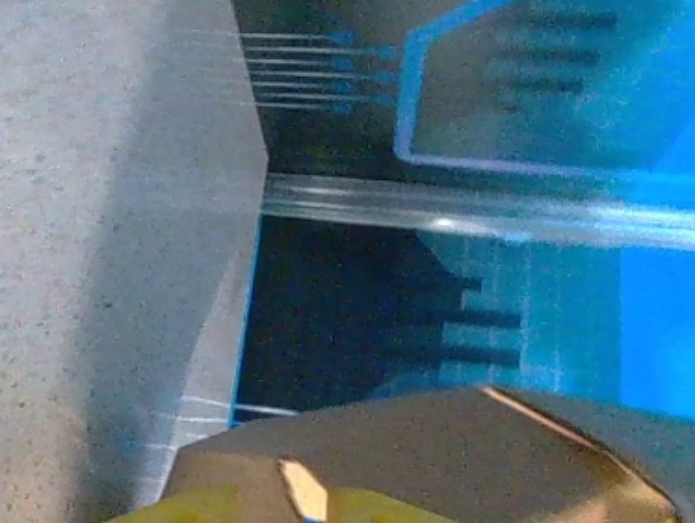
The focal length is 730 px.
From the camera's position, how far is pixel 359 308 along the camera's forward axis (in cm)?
83.6

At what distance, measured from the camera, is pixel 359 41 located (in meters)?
0.606

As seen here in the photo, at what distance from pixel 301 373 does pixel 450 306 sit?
0.606 ft

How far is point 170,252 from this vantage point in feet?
1.502

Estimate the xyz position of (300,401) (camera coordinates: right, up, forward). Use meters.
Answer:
(-0.054, -0.154, 0.802)

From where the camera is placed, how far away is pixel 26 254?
263 mm

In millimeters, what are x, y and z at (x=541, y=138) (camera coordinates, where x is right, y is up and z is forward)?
(189, 120, 732)

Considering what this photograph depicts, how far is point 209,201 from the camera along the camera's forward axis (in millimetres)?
552

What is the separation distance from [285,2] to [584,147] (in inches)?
13.57

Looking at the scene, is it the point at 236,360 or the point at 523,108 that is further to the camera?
the point at 236,360

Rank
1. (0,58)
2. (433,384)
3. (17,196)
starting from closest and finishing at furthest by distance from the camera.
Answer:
(0,58) < (17,196) < (433,384)

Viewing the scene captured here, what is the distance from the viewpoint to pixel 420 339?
0.824 metres

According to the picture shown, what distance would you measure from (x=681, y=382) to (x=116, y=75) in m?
0.700

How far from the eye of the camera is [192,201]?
0.501 meters

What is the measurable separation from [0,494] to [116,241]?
140 millimetres

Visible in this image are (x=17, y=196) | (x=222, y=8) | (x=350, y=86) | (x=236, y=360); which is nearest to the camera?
(x=17, y=196)

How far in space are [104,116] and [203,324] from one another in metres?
0.270

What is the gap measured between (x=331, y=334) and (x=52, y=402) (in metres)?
0.539

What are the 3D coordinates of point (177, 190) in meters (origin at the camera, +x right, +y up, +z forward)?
(-0.110, 0.046, 0.460)

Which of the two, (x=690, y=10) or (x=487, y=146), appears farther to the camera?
(x=487, y=146)

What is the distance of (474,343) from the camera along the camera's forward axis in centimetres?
82.3

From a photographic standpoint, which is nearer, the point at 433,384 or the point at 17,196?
the point at 17,196

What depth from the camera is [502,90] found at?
26.01 inches
